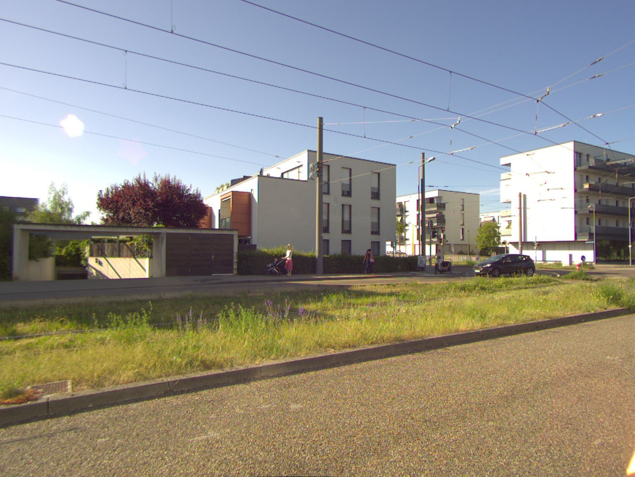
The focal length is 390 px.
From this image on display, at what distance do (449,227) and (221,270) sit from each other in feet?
214

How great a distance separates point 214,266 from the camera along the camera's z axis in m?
22.2

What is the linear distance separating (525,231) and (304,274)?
50013 mm

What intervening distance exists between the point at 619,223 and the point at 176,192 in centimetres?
6689

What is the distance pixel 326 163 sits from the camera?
103 ft

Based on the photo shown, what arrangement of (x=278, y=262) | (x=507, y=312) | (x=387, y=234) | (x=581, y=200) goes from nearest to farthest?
(x=507, y=312) → (x=278, y=262) → (x=387, y=234) → (x=581, y=200)

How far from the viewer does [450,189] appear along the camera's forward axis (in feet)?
261

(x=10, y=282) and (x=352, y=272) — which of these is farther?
(x=352, y=272)

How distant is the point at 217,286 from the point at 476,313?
10.4 m

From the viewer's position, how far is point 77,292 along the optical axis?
12.5 metres

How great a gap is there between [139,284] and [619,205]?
72.2 m

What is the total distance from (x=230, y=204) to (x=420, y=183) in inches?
683

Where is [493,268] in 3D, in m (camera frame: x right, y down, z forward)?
(11.25, 1.85, 25.65)

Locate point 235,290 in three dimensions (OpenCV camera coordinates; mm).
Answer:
(-2837, 1719, 13376)

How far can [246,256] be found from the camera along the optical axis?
23.1 metres

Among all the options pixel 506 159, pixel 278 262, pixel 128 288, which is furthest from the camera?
pixel 506 159

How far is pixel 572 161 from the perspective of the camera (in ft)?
184

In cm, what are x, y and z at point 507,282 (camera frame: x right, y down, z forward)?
(762, 170, 1611)

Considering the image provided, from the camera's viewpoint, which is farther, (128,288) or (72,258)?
(72,258)

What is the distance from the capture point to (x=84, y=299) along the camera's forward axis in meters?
10.5

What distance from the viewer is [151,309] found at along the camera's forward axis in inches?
361

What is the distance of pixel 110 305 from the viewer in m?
9.54

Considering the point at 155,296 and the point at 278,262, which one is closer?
the point at 155,296
